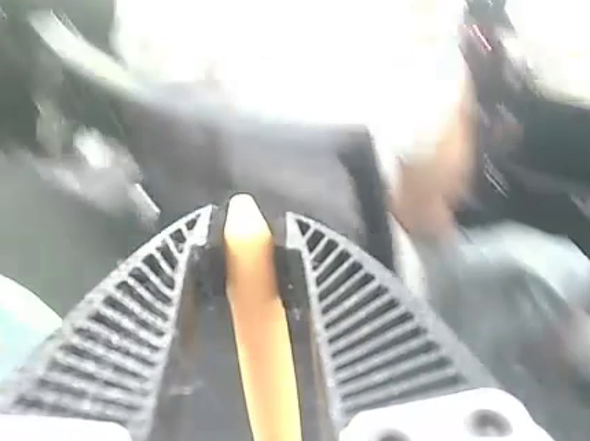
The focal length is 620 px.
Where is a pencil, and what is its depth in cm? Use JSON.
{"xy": [259, 352], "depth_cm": 13.4}
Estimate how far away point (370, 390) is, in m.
0.085
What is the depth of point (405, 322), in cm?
9.7
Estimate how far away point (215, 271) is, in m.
0.123
